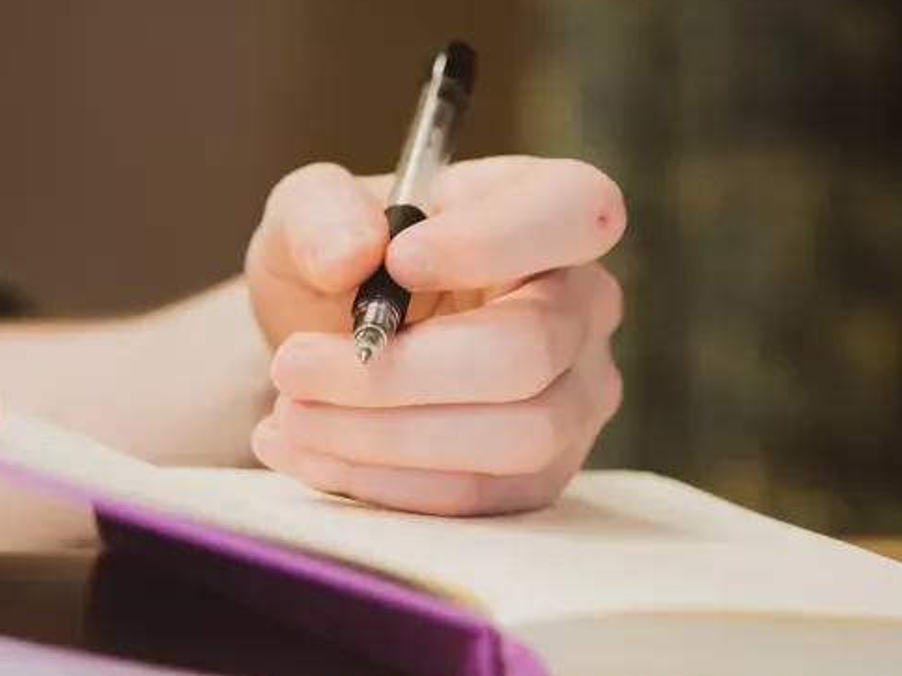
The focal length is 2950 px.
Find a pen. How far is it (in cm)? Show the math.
Pixel: (413, 193)
Endpoints: (359, 359), (462, 42)
Apparent size = √((462 − 359)² + (359 − 42)²) = 333 px
Real size ≈ 8.1 cm
Distance from the camera = focal length × real size / apparent size = 2950 × 8.1 / 333 = 71.8 cm
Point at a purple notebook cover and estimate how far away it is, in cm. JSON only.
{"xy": [402, 605], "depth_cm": 55.2}
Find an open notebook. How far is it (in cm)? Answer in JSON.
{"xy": [536, 581], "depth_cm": 55.8}
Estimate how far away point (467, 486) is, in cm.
65.6
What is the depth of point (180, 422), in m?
0.879
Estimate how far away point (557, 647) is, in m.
0.539
